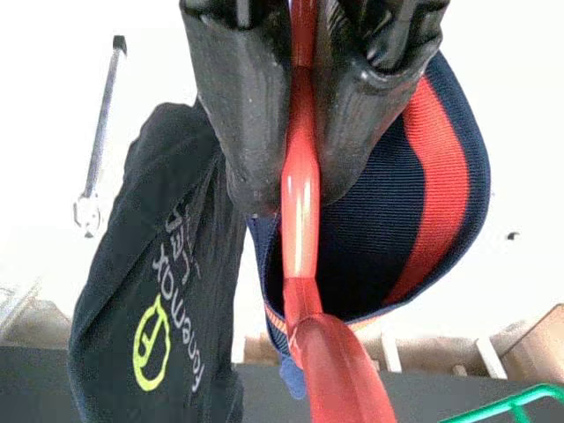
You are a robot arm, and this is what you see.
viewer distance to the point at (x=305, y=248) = 74 millimetres
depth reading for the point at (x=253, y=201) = 80 millimetres
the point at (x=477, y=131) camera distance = 110 millimetres
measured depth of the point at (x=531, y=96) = 801 millimetres
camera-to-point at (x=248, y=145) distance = 62 millimetres
